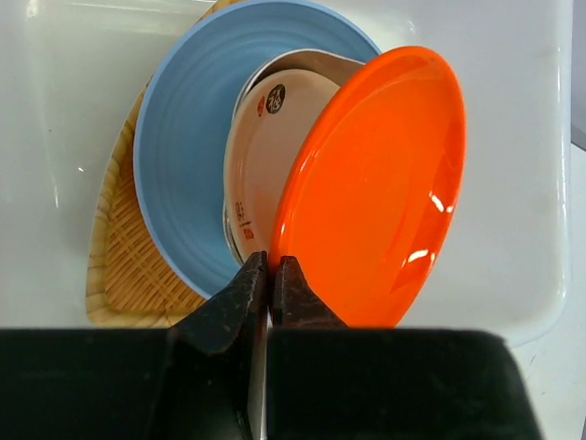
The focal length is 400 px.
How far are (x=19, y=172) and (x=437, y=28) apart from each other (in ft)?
1.16

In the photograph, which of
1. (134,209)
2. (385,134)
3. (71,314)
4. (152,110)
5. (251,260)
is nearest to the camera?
(251,260)

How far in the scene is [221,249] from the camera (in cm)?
24.7

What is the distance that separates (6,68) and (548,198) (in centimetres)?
38.7

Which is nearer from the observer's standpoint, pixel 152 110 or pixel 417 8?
pixel 152 110

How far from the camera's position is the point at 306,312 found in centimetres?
9.0

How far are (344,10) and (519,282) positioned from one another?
0.27 meters

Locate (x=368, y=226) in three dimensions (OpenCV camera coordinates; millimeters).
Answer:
(36, 3, 190)

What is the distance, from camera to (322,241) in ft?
0.55

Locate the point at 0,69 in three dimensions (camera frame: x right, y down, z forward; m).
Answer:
(-0.178, -0.092, 0.237)

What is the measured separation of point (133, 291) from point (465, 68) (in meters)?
0.32

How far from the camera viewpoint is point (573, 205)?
1.764 feet

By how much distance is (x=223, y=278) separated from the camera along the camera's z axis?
0.24 meters

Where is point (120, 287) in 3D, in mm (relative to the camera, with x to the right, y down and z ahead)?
(-98, 39, 225)

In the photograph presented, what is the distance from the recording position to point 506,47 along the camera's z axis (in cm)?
31.3

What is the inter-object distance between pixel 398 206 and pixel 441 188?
0.113 feet

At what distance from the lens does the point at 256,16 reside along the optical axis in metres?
0.23

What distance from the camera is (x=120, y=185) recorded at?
23.3 cm

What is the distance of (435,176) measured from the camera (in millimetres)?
217

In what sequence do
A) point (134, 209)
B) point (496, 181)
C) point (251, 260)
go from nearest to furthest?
point (251, 260) < point (134, 209) < point (496, 181)

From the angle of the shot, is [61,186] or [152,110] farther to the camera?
[61,186]

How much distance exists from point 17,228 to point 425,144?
0.826ft

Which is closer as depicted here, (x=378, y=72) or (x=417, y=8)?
(x=378, y=72)
